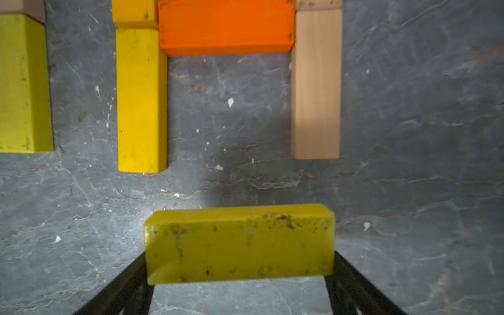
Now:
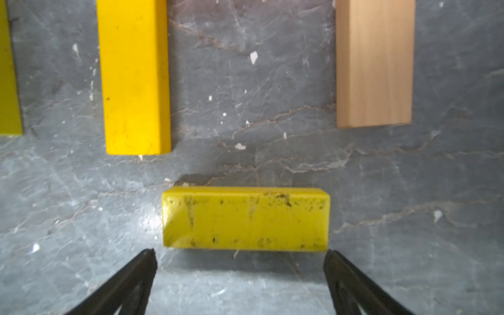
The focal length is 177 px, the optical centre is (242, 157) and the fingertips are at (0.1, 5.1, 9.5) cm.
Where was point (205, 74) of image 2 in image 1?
[194, 112]
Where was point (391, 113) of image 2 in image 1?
[325, 151]
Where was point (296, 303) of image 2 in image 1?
[259, 289]
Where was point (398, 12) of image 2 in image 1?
[328, 82]
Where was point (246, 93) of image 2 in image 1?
[224, 128]
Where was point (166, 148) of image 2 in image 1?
[163, 167]
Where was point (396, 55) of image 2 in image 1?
[328, 111]
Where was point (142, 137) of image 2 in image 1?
[145, 160]
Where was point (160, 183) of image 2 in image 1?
[157, 192]
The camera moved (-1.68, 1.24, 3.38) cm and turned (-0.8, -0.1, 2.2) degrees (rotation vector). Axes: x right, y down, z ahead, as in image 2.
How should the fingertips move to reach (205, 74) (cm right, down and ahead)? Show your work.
Same point in image 1: (194, 112)
Lens distortion: small
With the camera's turn undone = (194, 112) rotated by (0.8, 0.1, -2.2) degrees = (192, 111)
Shift in y = 111 - 74 = 37 px
Pixels from centre = 111 - 157 = -46 px
Depth = (focal length * move down - pixels from centre * move ahead) / shift = (177 * 1.24 - (-46) * 3.38) / 37 = (219.48 - (-155.48)) / 37 = 374.96 / 37 = 10.1 cm
Right of the camera: about -2.2 cm
Down from the camera: about -4.5 cm
Offset = (right, down, depth) - fingertips = (-2.2, -4.5, 10.1) - (0.1, 5.1, 9.5) = (-2.3, -9.6, 0.6) cm
Between the fingers? no
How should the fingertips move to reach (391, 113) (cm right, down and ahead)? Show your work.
Same point in image 1: (325, 151)
Lens distortion: small
With the camera's turn undone = (325, 151) rotated by (0.8, 0.1, -2.2) degrees = (325, 145)
Shift in x = 325 - 391 = -66 px
Pixels from centre = 325 - 242 = 83 px
Depth = (focal length * move right - pixels from centre * move ahead) / shift = (177 * (-1.68) - 83 * 3.38) / (-66) = (-297.36 - 280.54) / (-66) = -577.9 / (-66) = 8.8 cm
Right of the camera: about 7.4 cm
Down from the camera: about -2.0 cm
Offset = (right, down, depth) - fingertips = (7.4, -2.0, 8.8) - (0.1, 5.1, 9.5) = (7.3, -7.1, -0.7) cm
Between the fingers? no
